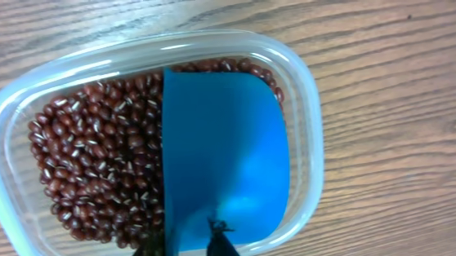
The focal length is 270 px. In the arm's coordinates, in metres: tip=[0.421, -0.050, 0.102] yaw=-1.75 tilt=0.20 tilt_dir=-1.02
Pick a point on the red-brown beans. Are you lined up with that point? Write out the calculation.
Red-brown beans: pixel (97, 164)
Spot straight below the gripper: (171, 150)
Offset right in the image ≈ -0.041 m
Offset up in the image ≈ 0.013 m, after correcting for the viewing angle (in raw pixels, the point is below the landing spot)
Image right, in the arm's axes = (cos(yaw), sin(yaw)) = (cos(-1.75), sin(-1.75)) = (-0.178, -0.984)
Image up, in the arm's axes = (-sin(yaw), cos(yaw)) = (0.984, -0.178)
Move = offset right × image right + offset up × image up = -0.041 × (-0.178, -0.984) + 0.013 × (0.984, -0.178) = (0.020, 0.038) m
Goal = tip + move = (0.421, -0.050) + (0.020, 0.038) = (0.441, -0.012) m
Distance to move = √(0.020² + 0.038²) = 0.043 m
Lined up (within 0.02 m)? 0.043 ≥ 0.02, so no
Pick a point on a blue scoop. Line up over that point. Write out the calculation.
Blue scoop: pixel (223, 155)
Spot straight below the gripper: (171, 150)
Offset right in the image ≈ 0.014 m
Offset up in the image ≈ 0.029 m
Image right, in the arm's axes = (cos(yaw), sin(yaw)) = (cos(-1.75), sin(-1.75)) = (-0.178, -0.984)
Image up, in the arm's axes = (-sin(yaw), cos(yaw)) = (0.984, -0.178)
Move = offset right × image right + offset up × image up = 0.014 × (-0.178, -0.984) + 0.029 × (0.984, -0.178) = (0.026, -0.019) m
Goal = tip + move = (0.421, -0.050) + (0.026, -0.019) = (0.447, -0.069) m
Distance to move = √(0.026² + (-0.019)²) = 0.032 m
Lined up to begin with (within 0.02 m)? 0.032 ≥ 0.02, so no
